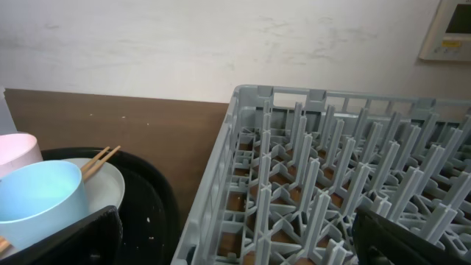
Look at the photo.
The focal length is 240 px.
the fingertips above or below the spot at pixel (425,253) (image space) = above
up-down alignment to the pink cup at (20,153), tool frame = 6 cm down
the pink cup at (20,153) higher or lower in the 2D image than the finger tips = higher
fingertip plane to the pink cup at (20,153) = 16 cm
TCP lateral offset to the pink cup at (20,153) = 24 cm left
